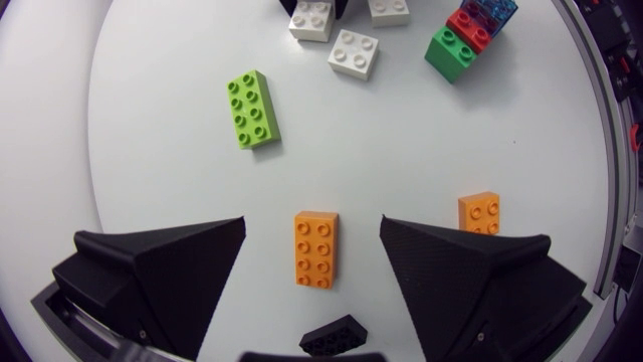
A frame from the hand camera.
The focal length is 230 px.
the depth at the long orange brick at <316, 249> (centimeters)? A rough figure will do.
Its depth is about 17 cm.
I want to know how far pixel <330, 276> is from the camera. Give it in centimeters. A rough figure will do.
17 cm.
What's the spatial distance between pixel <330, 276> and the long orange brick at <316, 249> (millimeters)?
Best guess: 26 mm.
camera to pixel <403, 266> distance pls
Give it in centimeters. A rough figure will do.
It's roughly 9 cm from the lens.
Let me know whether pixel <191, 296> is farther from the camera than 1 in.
Yes
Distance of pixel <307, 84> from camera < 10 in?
Yes
